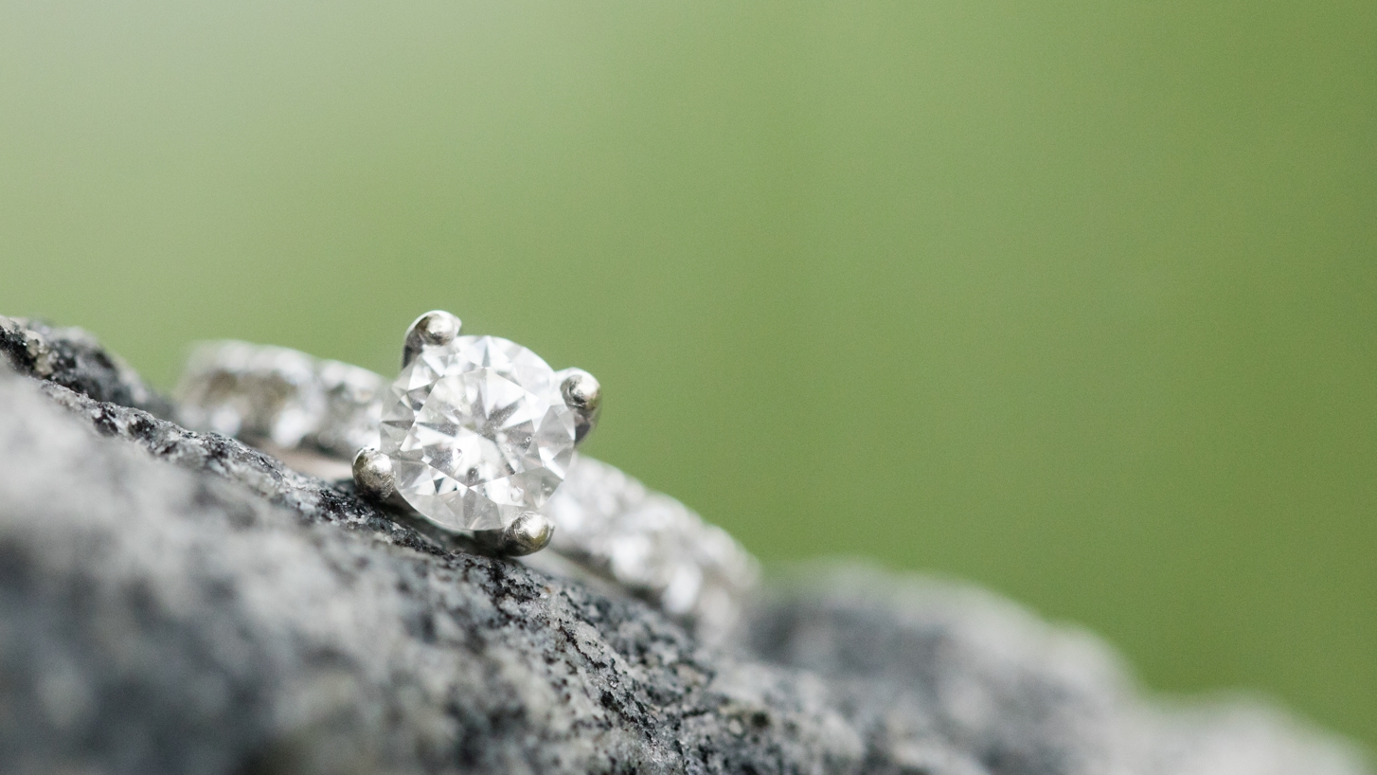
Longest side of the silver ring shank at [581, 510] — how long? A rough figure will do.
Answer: 2 centimeters.
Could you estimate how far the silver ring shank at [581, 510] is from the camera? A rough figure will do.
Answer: 4 centimeters.
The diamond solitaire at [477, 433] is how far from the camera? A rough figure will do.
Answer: 4 centimeters.
